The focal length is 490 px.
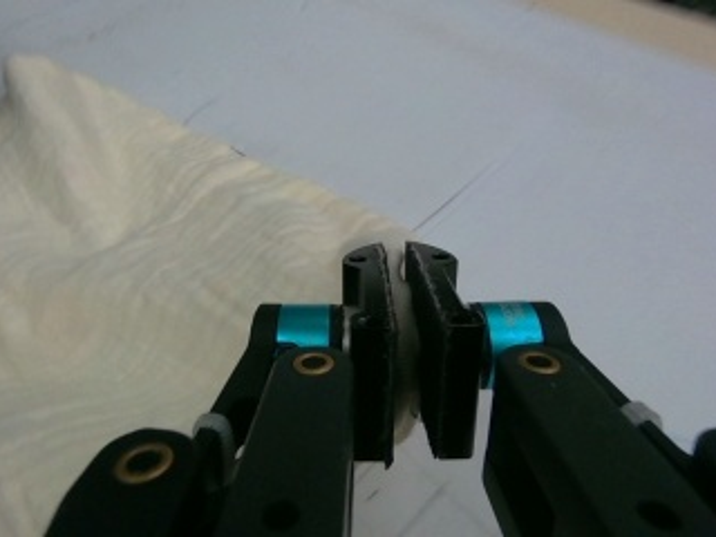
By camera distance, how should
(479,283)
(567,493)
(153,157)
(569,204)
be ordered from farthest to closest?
(153,157) → (569,204) → (479,283) → (567,493)

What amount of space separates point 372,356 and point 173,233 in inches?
6.10

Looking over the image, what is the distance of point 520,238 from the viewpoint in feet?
0.666

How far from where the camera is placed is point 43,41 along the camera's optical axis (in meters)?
0.321

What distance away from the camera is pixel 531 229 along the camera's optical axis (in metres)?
0.205

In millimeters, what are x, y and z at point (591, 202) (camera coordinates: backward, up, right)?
(-213, 29, 101)

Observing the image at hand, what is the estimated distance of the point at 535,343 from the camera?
0.261 feet

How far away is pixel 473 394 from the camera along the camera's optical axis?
3.12 inches

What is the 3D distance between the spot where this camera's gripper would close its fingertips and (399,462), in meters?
0.068

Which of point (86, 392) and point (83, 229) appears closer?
point (86, 392)

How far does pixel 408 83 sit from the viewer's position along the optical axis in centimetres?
27.1

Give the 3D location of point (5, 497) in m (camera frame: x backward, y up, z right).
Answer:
(-0.150, -0.073, -0.112)

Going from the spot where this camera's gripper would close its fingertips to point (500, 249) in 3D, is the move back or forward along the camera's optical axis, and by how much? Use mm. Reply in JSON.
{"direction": "forward", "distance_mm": 87}

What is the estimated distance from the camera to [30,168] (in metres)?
0.234

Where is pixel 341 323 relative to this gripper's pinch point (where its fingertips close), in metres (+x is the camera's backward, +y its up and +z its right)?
(0.029, -0.003, -0.008)

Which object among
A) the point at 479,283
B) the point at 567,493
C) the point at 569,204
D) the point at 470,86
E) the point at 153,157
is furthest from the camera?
the point at 470,86

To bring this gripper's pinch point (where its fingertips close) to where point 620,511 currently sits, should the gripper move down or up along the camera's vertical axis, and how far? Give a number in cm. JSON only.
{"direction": "down", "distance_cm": 1.7}

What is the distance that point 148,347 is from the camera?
178mm

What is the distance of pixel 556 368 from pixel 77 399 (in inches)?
6.49

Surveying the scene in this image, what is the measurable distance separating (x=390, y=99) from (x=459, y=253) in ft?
0.355

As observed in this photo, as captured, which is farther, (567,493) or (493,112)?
(493,112)

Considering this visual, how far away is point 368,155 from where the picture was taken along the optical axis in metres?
0.237

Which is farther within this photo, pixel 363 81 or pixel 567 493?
pixel 363 81

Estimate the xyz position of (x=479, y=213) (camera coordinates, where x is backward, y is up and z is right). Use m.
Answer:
(-0.212, 0.024, 0.053)

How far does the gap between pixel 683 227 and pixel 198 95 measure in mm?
250

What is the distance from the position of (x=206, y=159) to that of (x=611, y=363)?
0.624 feet

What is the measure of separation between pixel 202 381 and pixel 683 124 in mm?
251
